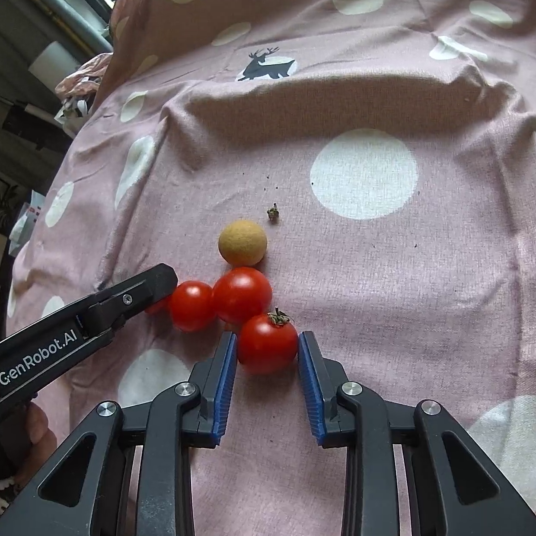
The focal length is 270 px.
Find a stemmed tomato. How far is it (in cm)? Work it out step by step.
Position in the image: (267, 344)
Edge pixels: (237, 343), (297, 343)
Size in pixels = 297 - 237 = 60 px
Actual size ≈ 2.6 cm
Distance = focal length · actual size / size in pixels = 270 · 2.6 / 60 = 11.7 cm
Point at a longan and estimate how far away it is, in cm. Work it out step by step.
Position in the image: (243, 241)
Edge pixels: (217, 244), (267, 241)
Size in pixels = √((267 - 217)² + (244 - 241)²) = 50 px
Actual size ≈ 2.7 cm
Distance = focal length · actual size / size in pixels = 270 · 2.7 / 50 = 14.6 cm
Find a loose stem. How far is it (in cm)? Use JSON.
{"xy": [273, 211], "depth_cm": 15.5}
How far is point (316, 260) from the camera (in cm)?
14.0
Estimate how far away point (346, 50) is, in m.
0.189
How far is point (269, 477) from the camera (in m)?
0.107
